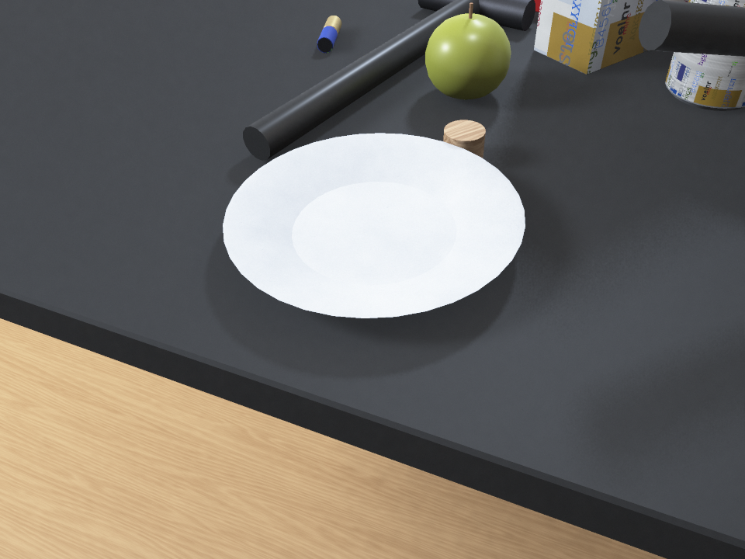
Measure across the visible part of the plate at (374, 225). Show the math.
Real size ≈ 16.5 cm
Edge pixels: (224, 233), (524, 218)
Size in the image = √((524 - 224)² + (233 - 218)²) = 300 px
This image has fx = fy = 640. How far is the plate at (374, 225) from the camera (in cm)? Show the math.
Depth = focal length · real size / size in the image = 640 · 16.5 / 300 = 35.2 cm
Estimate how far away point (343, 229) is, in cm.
37.1
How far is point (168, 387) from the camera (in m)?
1.208
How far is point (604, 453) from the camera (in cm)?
26.3
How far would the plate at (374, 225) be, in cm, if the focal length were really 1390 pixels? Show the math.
Depth = focal length · real size / size in the image = 1390 · 16.5 / 300 = 76.5 cm
